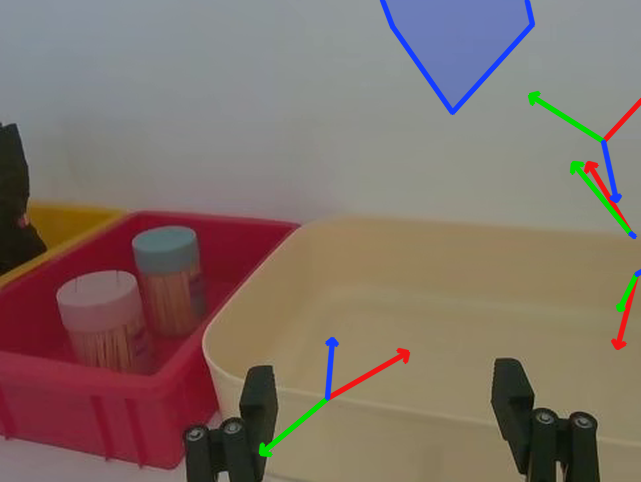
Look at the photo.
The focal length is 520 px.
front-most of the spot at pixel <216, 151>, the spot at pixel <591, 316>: The spot at pixel <591, 316>.
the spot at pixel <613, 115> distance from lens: 15 inches.
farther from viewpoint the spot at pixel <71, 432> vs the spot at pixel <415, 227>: The spot at pixel <415, 227>.
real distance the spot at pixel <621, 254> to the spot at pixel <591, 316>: 2 inches.
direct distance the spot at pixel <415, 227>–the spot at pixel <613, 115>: 7 inches.
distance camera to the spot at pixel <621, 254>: 15 inches.
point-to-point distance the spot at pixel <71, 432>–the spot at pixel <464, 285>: 12 inches.
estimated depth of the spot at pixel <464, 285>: 17 inches.
